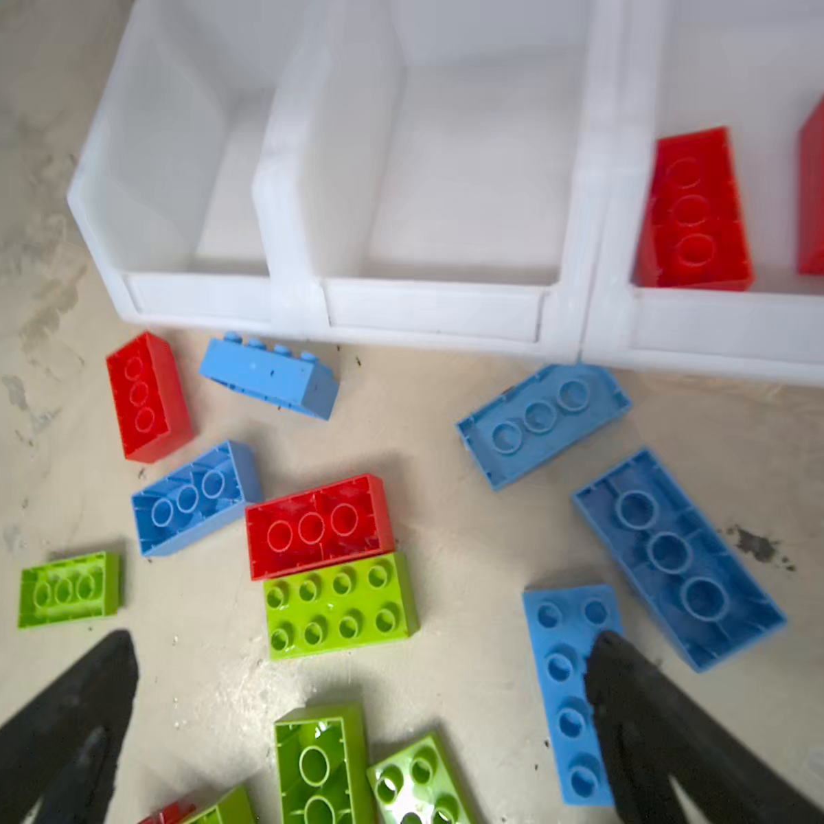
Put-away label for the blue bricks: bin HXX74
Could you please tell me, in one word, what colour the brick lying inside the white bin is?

Red

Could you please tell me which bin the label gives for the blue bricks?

The label says the blue bricks should go in bin HXX74.

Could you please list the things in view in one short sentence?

There are red, blue and green toy bricks, a white divided bin, and two dark gripper fingers over a greyish, marked surface.

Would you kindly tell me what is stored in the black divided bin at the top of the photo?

The divided bin at the top is actually white rather than black, and it has red bricks in its right-hand section.

teleop check: sideways distance from claw to the blue lego at [556, 663]? Answer in m. No need to be exact.

right by 0.07m

